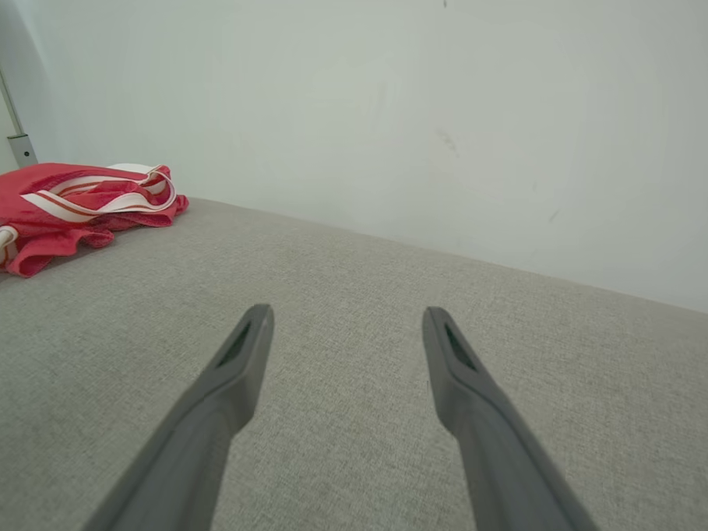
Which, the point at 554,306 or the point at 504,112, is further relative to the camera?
the point at 504,112

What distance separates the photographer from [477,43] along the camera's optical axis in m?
0.464

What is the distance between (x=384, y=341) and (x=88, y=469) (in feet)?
0.559

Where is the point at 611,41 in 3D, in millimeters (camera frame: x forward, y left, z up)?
(402, -276, 241)

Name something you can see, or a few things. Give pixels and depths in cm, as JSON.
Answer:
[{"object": "garment", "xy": [79, 202], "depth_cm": 37.8}]

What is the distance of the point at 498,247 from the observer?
566mm

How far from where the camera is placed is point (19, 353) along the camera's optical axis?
0.245 m

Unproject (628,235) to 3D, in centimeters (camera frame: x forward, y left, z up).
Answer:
(47.6, -34.2, 3.7)

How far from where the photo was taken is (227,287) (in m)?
0.308

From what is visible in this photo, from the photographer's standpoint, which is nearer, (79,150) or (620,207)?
(620,207)

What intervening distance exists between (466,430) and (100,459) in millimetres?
189

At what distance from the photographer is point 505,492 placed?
0.204ft

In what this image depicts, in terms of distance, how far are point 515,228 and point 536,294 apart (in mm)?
247

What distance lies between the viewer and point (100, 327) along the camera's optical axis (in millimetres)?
267

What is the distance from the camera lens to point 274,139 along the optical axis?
2.214 feet

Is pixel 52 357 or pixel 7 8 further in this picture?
pixel 7 8

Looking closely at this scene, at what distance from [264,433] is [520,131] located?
463 mm

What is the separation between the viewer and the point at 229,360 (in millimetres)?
84
